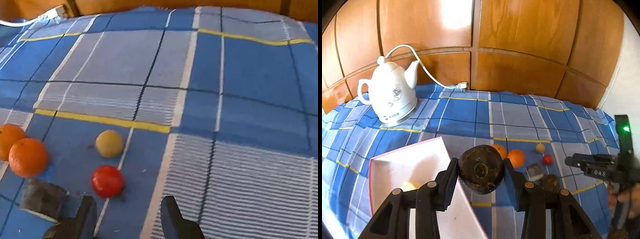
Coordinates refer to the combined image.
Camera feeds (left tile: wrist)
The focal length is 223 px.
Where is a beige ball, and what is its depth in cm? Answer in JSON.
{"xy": [109, 143], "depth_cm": 19.1}
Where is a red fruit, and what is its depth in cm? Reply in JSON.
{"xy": [107, 180], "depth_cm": 17.0}
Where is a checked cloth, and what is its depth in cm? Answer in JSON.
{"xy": [259, 107], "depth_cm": 18.6}
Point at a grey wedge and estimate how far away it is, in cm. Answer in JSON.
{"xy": [42, 199], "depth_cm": 16.2}
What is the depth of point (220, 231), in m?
0.145
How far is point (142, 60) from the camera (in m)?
0.253
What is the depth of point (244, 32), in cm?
24.1
